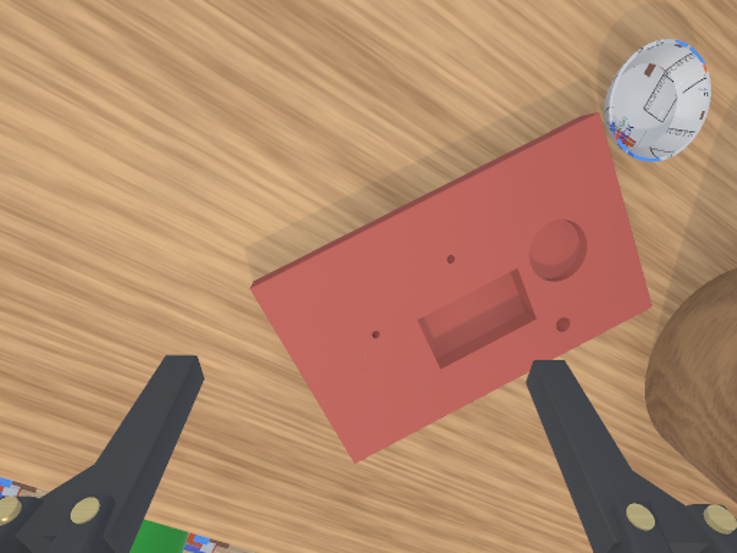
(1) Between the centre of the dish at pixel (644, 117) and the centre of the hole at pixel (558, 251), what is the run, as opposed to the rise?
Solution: 98 millimeters.
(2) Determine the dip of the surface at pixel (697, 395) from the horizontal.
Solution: 84°.
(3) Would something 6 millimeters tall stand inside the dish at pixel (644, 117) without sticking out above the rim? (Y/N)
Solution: Y.
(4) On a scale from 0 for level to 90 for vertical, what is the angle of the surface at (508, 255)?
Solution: 0°.
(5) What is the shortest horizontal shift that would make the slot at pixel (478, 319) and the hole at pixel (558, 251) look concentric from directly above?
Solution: 62 millimeters.
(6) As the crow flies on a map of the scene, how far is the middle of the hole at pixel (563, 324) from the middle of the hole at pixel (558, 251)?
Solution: 47 millimeters.
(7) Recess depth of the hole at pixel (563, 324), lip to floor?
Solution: 10 millimeters.
